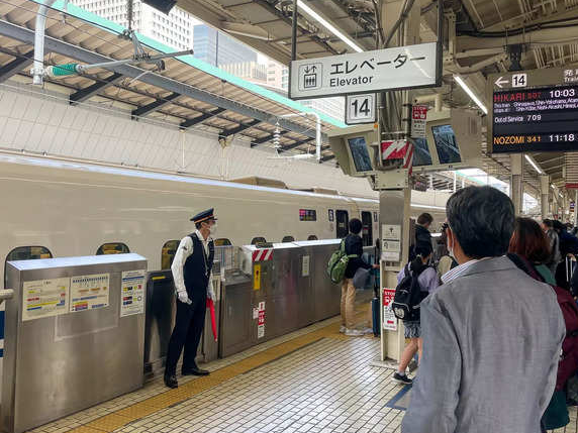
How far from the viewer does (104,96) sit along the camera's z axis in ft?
47.2

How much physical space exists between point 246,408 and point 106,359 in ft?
4.38

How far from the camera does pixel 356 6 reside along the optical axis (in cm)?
757

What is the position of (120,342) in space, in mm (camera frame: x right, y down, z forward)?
(-1561, 1171, 4989)

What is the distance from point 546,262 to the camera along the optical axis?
3.16 metres

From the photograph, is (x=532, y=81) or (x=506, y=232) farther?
(x=532, y=81)

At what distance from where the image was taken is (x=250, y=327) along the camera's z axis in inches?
271

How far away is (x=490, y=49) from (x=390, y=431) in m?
6.27

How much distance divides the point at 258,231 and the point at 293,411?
409 centimetres

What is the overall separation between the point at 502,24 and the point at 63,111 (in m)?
10.3

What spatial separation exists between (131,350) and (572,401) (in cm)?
369

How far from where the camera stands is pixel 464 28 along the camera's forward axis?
8462 millimetres

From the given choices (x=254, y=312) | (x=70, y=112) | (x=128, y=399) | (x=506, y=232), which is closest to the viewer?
(x=506, y=232)

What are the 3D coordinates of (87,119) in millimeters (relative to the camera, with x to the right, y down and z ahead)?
(-5337, -2568, 14093)

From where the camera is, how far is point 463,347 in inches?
60.0

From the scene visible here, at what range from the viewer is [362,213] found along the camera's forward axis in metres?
12.9

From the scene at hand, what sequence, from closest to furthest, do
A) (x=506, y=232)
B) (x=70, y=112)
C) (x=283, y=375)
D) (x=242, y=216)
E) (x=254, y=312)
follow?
1. (x=506, y=232)
2. (x=283, y=375)
3. (x=254, y=312)
4. (x=242, y=216)
5. (x=70, y=112)

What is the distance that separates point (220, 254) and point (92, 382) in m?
2.18

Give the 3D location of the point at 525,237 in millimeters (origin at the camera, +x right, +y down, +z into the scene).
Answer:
(1346, 120, 3077)

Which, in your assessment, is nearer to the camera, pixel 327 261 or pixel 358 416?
pixel 358 416

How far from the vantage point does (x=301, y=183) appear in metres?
24.2

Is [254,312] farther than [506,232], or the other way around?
[254,312]

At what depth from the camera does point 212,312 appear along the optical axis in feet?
19.8
